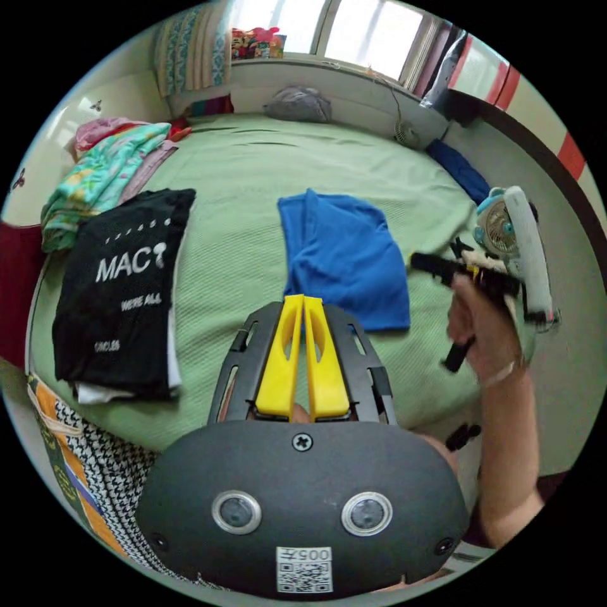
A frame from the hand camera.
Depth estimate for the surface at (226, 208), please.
35.2 centimeters
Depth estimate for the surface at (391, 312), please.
32.2 centimeters
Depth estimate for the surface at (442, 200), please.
58.7 centimeters
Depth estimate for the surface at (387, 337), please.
31.2 centimeters
